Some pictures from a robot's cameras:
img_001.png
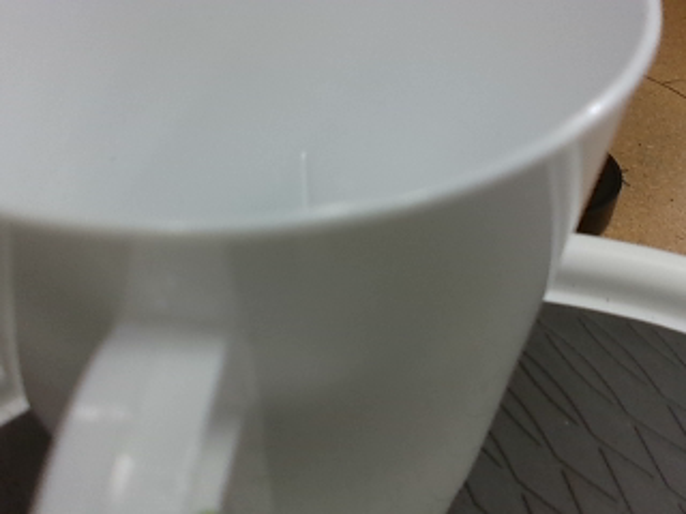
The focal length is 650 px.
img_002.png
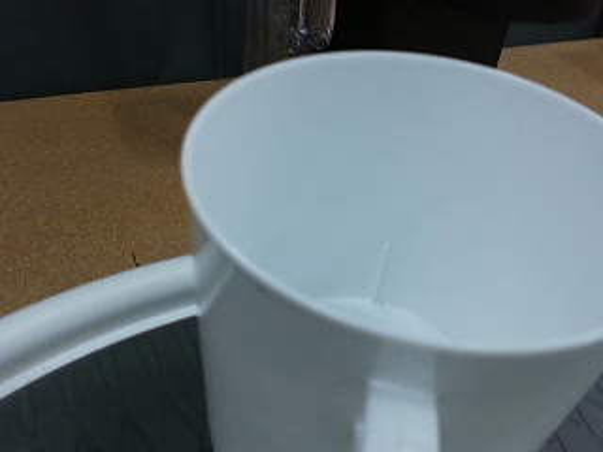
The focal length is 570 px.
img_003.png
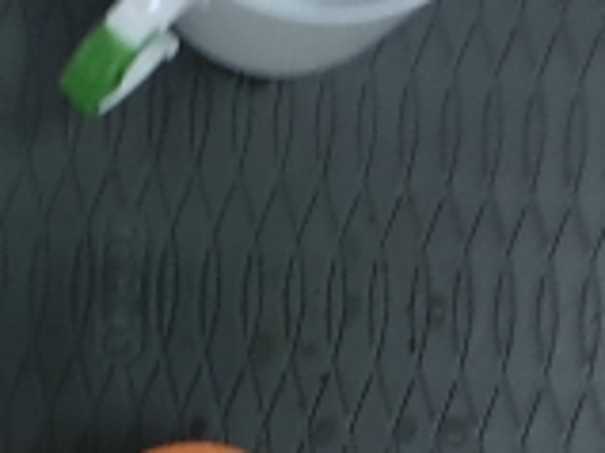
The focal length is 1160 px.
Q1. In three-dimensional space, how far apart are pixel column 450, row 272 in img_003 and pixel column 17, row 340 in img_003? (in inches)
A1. 4.0 inches

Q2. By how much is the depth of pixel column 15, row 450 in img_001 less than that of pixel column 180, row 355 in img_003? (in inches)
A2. 5.5 inches

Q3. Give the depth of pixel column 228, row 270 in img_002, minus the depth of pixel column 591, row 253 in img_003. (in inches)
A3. -8.4 inches

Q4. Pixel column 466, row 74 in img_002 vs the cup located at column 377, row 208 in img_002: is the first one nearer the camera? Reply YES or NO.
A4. YES

